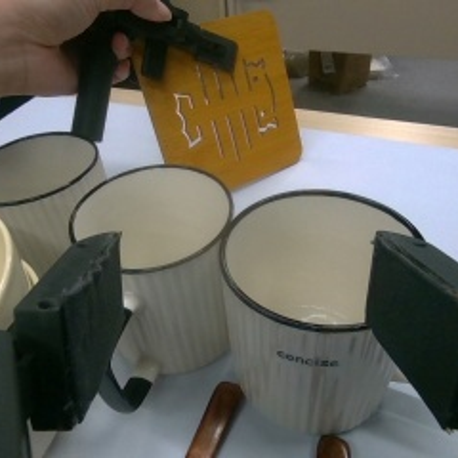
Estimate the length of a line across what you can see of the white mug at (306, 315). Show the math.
Real size ≈ 12.0 cm
Endpoints: (286, 426), (329, 192)
Size in pixels = √((329 − 286)² + (426 − 192)²) = 238 px
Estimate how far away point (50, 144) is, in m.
0.301
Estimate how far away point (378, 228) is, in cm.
20.3
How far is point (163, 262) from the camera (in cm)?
29.1
